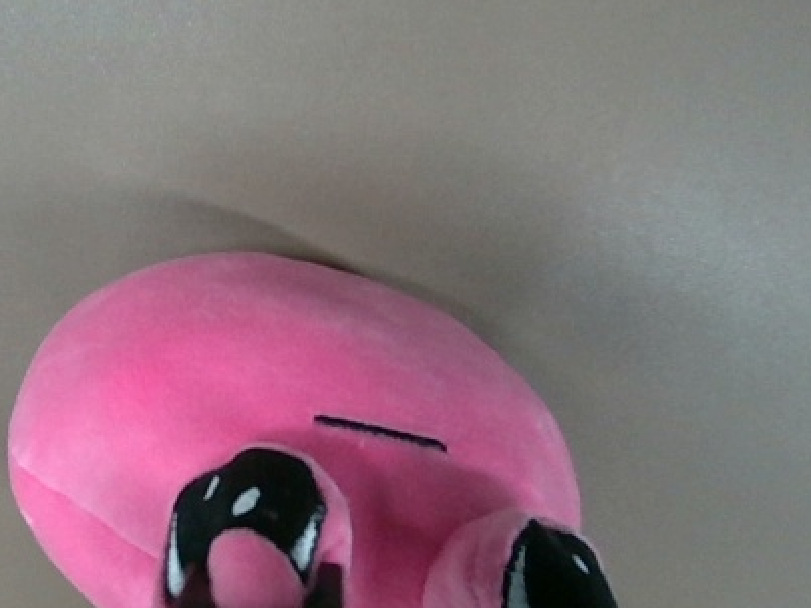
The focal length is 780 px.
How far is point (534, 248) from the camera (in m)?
0.307
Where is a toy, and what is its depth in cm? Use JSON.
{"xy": [258, 419], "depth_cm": 18.8}
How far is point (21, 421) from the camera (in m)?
0.223
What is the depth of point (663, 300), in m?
0.317
